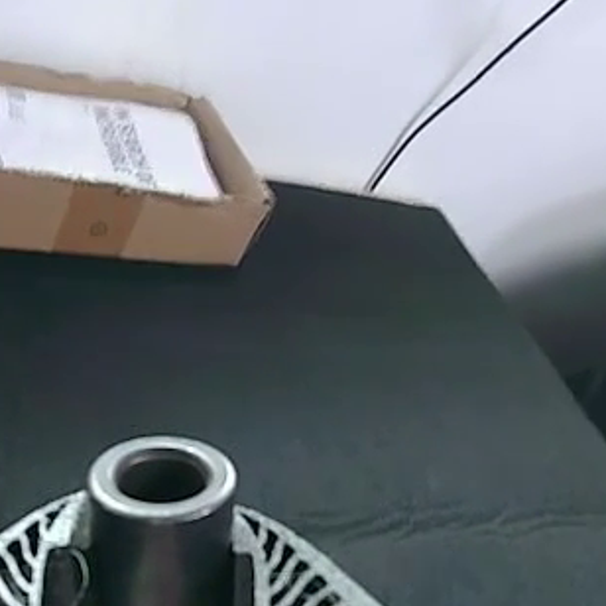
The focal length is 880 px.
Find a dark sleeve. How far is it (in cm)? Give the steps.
Position in the image: (160, 581)
Edges: (91, 580), (233, 580)
Size in pixels = 233 - 91 = 142 px
Actual size ≈ 2.0 cm
Depth = focal length · actual size / size in pixels = 880 · 2.0 / 142 = 12.4 cm
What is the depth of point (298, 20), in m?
0.581
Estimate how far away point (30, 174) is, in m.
0.455
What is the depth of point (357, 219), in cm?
66.6
